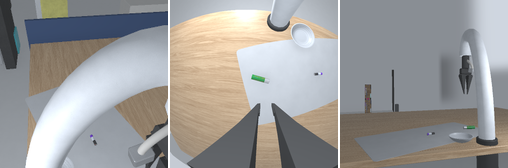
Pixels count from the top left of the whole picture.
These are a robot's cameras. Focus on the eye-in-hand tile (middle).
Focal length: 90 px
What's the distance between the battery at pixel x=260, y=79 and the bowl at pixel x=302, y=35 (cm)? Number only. 25.4
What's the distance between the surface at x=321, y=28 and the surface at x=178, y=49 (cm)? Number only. 74.9
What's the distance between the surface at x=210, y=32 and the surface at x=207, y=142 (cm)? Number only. 63.4
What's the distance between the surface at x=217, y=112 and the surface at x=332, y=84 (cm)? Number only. 56.9
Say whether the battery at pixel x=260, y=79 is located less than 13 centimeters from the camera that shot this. No
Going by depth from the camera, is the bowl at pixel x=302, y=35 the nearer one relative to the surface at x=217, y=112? Yes
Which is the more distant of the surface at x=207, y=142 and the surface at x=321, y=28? surface at x=207, y=142
